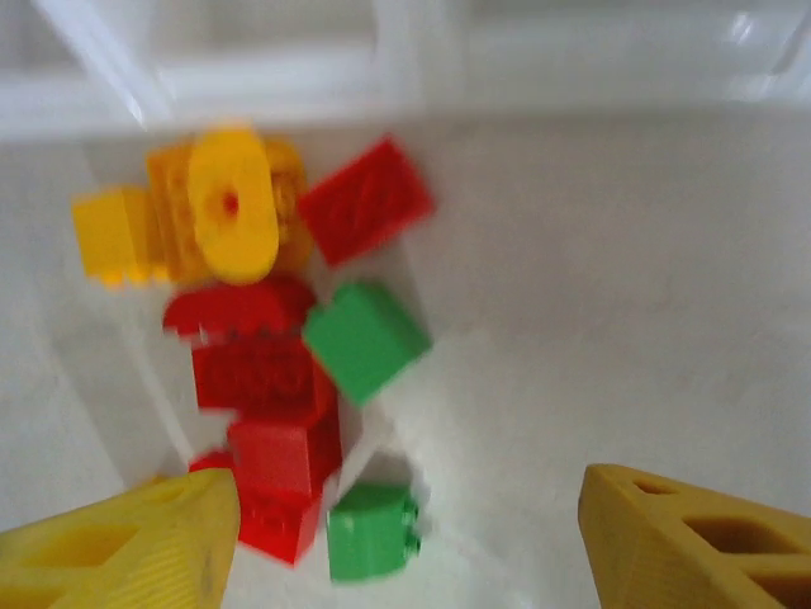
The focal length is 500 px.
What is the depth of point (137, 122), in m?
0.211
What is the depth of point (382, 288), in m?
0.215
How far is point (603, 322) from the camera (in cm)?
19.6
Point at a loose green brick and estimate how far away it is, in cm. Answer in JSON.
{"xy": [365, 341], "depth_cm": 19.2}
